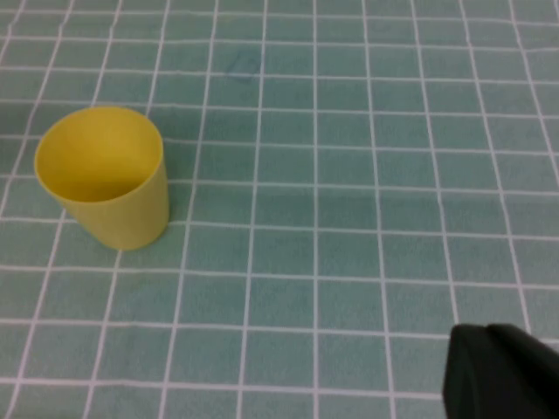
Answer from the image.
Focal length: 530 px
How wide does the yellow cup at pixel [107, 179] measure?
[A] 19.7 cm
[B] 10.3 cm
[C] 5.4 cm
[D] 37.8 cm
[B] 10.3 cm

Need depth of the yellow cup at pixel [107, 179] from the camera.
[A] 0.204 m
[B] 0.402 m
[B] 0.402 m

